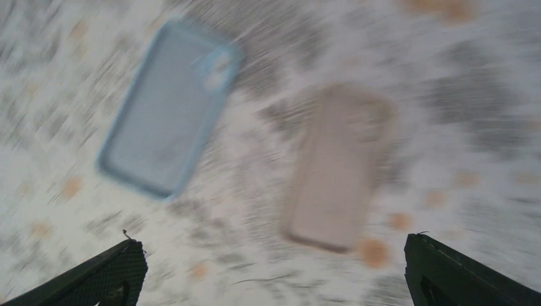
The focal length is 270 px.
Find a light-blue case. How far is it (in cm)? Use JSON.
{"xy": [152, 146], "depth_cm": 24.8}
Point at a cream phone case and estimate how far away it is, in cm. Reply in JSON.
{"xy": [348, 136], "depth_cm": 26.1}
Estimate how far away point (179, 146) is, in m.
0.250
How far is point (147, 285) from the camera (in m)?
0.252
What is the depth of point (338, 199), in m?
0.262
